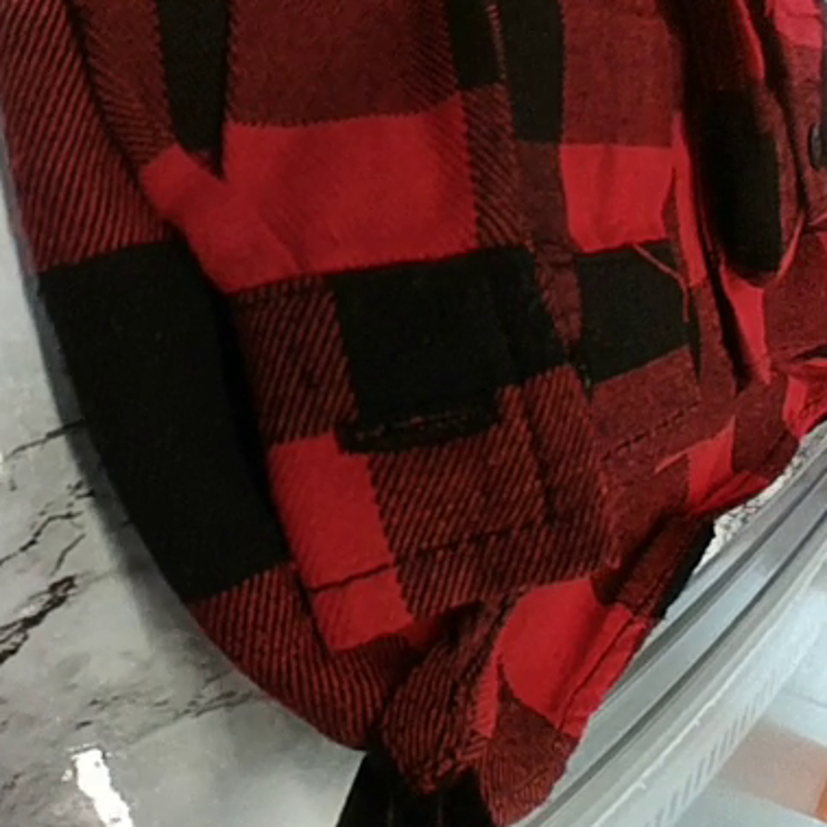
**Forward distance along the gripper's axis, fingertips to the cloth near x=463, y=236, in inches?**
Approximately 1.2 in.

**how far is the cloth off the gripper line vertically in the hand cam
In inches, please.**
Move 2.6 in up.

